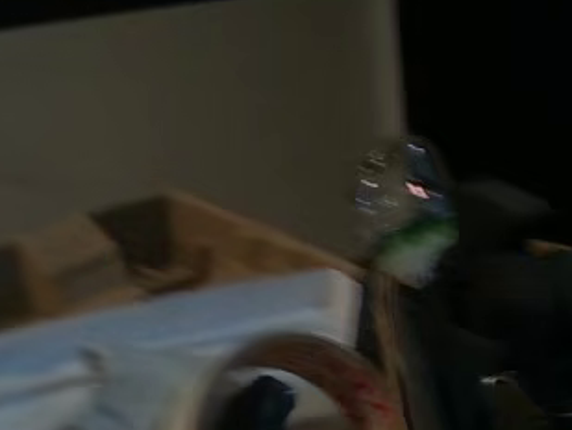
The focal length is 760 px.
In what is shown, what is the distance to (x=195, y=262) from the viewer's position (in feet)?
1.485

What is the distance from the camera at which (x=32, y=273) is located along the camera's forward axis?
0.415m

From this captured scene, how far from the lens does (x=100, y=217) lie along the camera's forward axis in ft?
1.502

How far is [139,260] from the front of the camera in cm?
46.0

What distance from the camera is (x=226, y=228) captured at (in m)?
0.424

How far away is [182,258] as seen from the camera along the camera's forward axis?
18.19 inches

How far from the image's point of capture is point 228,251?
42.9 cm

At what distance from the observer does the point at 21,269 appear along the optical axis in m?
0.420

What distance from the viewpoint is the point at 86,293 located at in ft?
1.361
